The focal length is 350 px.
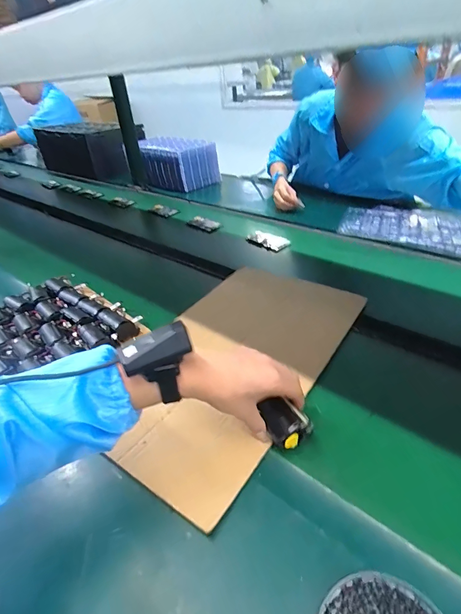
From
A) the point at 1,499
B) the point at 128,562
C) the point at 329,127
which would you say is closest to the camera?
the point at 1,499

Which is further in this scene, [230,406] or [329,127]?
[329,127]

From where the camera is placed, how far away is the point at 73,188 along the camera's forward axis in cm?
165.0

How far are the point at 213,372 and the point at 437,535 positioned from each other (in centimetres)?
29.3

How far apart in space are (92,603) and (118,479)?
12.0 cm

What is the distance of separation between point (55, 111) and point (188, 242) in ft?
6.00

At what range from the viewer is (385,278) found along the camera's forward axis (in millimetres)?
851

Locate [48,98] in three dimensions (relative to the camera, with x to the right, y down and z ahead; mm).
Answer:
(-1126, -1294, 2147)

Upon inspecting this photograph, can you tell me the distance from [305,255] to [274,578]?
71.5cm

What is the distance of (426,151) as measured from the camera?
0.88 metres

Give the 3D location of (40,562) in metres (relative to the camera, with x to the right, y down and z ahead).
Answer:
(-0.205, 0.277, 0.374)

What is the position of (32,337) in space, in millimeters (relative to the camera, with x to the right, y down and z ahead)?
(-361, 55, 631)

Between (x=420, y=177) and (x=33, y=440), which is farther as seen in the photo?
(x=420, y=177)

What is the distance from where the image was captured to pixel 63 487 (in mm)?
431

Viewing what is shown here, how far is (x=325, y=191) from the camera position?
1.27 meters

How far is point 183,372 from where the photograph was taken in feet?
1.19

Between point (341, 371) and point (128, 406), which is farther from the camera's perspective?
point (341, 371)

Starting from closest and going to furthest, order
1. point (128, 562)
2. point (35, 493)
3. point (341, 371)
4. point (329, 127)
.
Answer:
point (128, 562) < point (35, 493) < point (341, 371) < point (329, 127)

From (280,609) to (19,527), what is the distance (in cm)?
30.6

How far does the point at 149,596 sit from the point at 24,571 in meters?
0.14

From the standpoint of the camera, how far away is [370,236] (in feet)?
2.80

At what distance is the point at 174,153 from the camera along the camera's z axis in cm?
130.6

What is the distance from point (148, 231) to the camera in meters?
1.29
